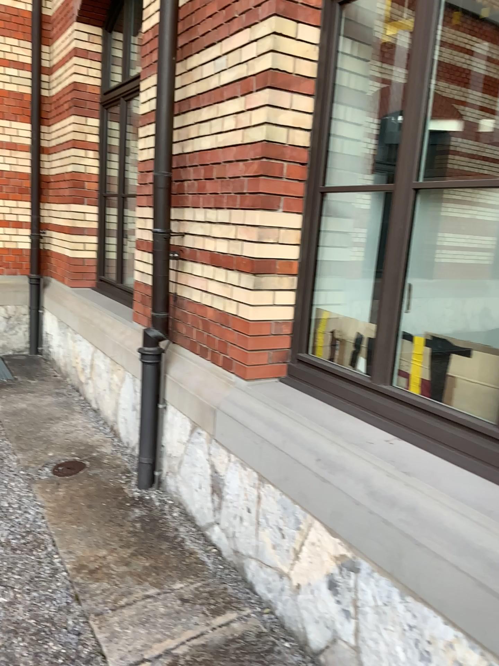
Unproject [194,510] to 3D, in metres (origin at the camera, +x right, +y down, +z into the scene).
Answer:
(-0.27, 0.94, 2.81)

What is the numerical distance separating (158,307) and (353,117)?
1.40m

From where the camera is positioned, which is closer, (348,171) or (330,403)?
(330,403)

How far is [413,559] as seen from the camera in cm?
159

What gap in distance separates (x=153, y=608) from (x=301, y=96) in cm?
224

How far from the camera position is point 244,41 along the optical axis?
251 centimetres

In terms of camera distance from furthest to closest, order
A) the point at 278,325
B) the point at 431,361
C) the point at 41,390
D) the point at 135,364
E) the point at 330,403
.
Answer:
the point at 41,390, the point at 135,364, the point at 278,325, the point at 330,403, the point at 431,361

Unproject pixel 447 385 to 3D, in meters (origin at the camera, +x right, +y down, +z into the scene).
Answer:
(0.70, 0.21, 1.96)

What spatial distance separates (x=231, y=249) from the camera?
2633 millimetres

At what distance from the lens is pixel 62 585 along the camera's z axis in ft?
7.72

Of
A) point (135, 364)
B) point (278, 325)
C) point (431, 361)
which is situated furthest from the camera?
point (135, 364)

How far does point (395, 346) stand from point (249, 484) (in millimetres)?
853

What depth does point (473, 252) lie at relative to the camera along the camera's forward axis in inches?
92.5

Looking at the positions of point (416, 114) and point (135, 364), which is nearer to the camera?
point (416, 114)

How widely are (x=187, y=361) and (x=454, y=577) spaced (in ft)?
6.04

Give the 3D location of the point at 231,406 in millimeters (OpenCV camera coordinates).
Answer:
(-79, 367, 2531)

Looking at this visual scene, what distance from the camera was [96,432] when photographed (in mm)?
3906

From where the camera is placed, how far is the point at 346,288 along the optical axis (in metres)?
2.85

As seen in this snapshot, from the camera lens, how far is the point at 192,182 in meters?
2.91

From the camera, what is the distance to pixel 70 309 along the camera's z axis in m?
4.84

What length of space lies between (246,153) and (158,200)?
2.11 ft

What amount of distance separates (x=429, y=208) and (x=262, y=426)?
50.0 inches

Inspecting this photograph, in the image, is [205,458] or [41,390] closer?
[205,458]
